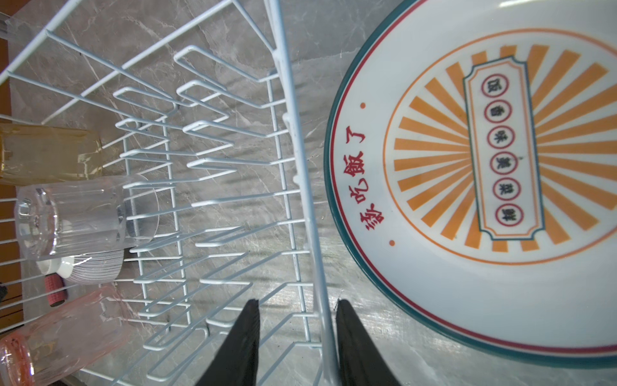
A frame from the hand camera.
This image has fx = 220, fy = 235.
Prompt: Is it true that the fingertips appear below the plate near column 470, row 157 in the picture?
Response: Yes.

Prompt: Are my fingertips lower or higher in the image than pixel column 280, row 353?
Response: Higher.

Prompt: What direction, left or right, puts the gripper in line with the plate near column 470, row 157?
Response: Right.

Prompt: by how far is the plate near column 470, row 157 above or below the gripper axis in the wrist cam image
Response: Up: 4.3 centimeters.

